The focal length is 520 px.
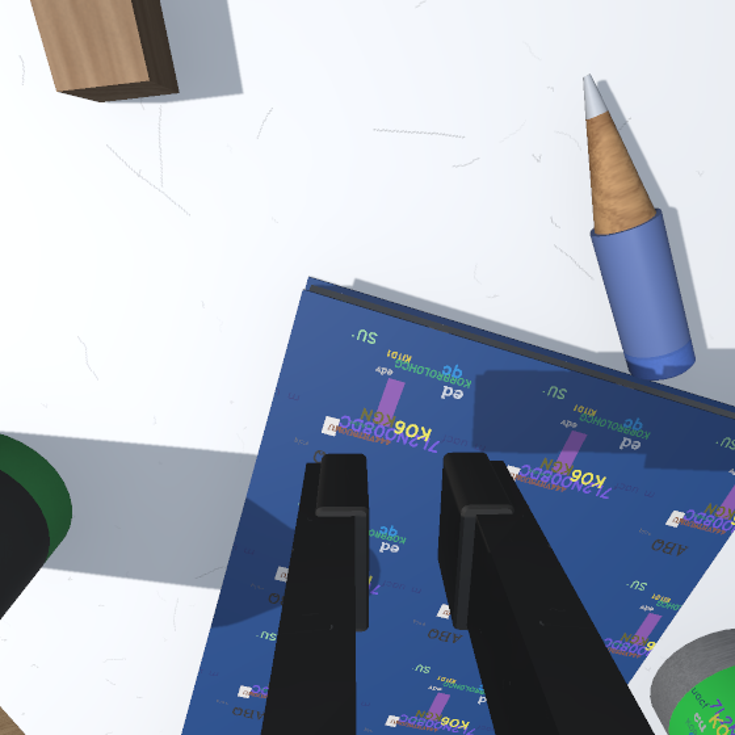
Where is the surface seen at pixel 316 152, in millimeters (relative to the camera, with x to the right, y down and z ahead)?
(-14, -61, 146)

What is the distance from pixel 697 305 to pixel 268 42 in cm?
15.0

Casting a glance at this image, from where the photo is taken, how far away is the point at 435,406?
155 millimetres

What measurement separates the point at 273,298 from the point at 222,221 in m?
0.027

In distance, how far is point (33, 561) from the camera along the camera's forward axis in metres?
0.166

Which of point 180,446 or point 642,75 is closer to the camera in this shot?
point 642,75

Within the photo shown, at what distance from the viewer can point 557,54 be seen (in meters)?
0.139

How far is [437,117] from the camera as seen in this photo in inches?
5.65

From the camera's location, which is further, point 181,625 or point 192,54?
point 181,625

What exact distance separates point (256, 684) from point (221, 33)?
0.711 feet

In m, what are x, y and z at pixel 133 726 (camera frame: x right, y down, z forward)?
(-0.104, 0.160, 0.230)

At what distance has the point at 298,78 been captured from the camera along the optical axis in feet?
0.458

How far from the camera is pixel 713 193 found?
0.500 feet

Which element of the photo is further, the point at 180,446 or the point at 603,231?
the point at 180,446

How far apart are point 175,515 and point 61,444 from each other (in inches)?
1.82

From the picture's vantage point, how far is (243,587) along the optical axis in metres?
0.179

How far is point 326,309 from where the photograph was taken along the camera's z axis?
0.144m
